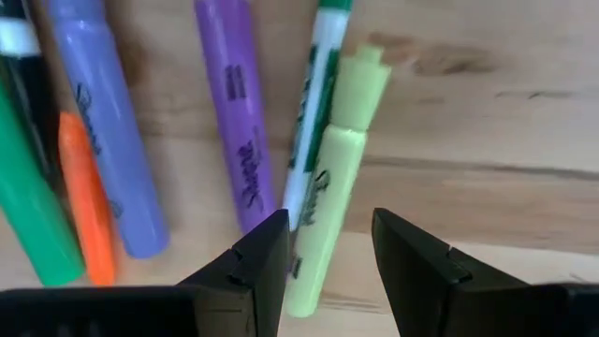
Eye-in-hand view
**Could you check if the green marker at x=362, y=76 is to the left or right of the purple marker at x=84, y=36 in this image?**
right

**Would the fingertips go beyond being level with the green-and-white marker at x=328, y=36 if the gripper moved 50 millimeters the way it points? (yes/no)**
Yes

**In the photo, is the green-and-white marker at x=328, y=36 right or left of the purple marker at x=84, y=36?**
right

